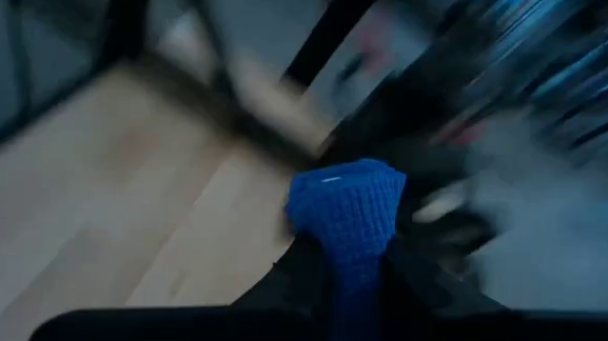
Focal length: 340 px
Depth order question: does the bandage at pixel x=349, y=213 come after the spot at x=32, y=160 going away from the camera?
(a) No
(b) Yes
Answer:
a
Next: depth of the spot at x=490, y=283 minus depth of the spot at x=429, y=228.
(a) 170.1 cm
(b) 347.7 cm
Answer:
a
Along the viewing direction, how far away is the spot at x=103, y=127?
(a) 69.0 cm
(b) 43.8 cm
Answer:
b
